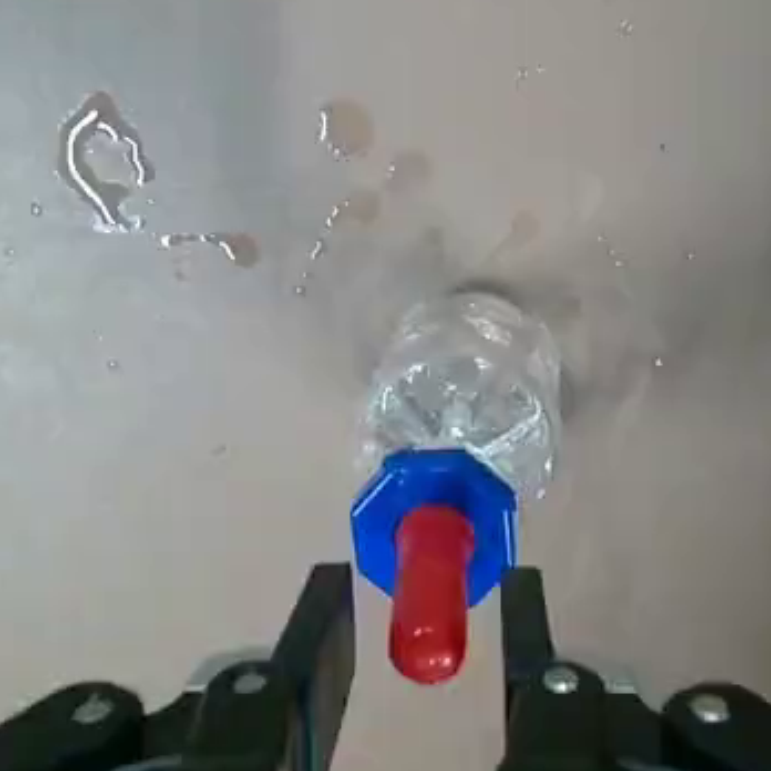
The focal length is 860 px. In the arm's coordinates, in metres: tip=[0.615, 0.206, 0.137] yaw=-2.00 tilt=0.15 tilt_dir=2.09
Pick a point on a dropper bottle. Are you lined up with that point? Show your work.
Dropper bottle: at (455, 406)
Spot straight below the gripper: (430, 607)
Gap right in the image ~ -0.004 m
Gap up in the image ~ 0.013 m
Image right, in the arm's axes = (cos(yaw), sin(yaw)) = (cos(-2.00), sin(-2.00)) = (-0.416, -0.909)
Image up, in the arm's axes = (-sin(yaw), cos(yaw)) = (0.909, -0.416)
Move = gap right * image right + gap up * image up = -0.004 * (-0.416, -0.909) + 0.013 * (0.909, -0.416) = (0.013, -0.002) m
New position = tip + move = (0.615, 0.206) + (0.013, -0.002) = (0.628, 0.204) m
Distance to move = sqrt(0.013**2 + (-0.002)**2) = 0.013 m
Lined up (within 0.02 m)? 0.013 < 0.02, so yes
